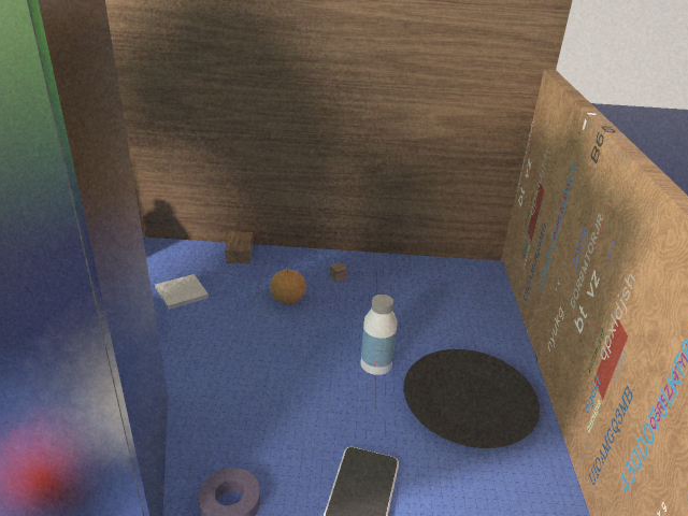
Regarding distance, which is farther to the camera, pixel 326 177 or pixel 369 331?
pixel 326 177

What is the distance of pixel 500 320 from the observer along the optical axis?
0.967 metres

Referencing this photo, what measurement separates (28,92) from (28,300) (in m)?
0.145

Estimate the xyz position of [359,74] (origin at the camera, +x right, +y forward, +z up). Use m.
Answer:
(0.027, 0.970, 0.309)

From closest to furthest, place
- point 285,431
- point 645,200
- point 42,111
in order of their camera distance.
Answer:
point 42,111 → point 645,200 → point 285,431

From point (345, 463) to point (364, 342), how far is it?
0.184 meters

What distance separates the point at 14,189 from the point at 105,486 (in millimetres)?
287

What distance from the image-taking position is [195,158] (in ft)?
3.497

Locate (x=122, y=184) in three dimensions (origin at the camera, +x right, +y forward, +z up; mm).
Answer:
(-207, 539, 69)

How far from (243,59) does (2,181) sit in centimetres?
68.1

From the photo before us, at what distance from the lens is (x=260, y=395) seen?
799mm

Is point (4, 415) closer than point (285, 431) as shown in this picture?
Yes

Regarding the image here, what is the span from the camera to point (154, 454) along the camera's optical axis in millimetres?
610

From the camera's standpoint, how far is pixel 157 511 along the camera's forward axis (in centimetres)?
60.1

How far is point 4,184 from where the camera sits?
1.152ft

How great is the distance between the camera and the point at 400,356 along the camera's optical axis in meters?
0.880

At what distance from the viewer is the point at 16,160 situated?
0.345 metres
